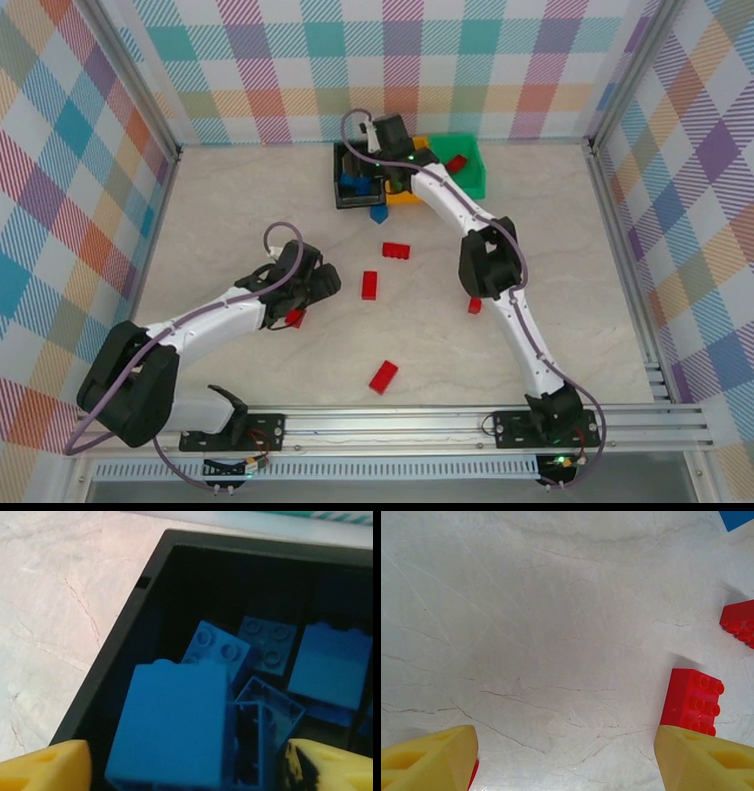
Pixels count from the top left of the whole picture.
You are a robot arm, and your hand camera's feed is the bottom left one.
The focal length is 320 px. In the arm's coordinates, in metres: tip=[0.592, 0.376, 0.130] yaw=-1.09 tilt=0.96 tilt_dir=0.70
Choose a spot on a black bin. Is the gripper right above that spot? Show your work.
Black bin: pixel (120, 651)
Going straight down, the gripper lands at: (241, 775)
Error right in the picture ≈ -0.037 m
Error up in the picture ≈ 0.048 m
Picture right, in the arm's axes = (cos(yaw), sin(yaw)) = (cos(-1.09), sin(-1.09)) = (0.462, -0.887)
Picture up, in the arm's axes = (-sin(yaw), cos(yaw)) = (0.887, 0.462)
Move = error right × picture right + error up × picture up = -0.037 × (0.462, -0.887) + 0.048 × (0.887, 0.462) = (0.025, 0.055) m
Target = tip + move = (0.592, 0.376) + (0.025, 0.055) = (0.617, 0.431) m
Length of the move = √(0.025² + 0.055²) = 0.060 m
Lined up (within 0.02 m)? 0.060 ≥ 0.02, so no
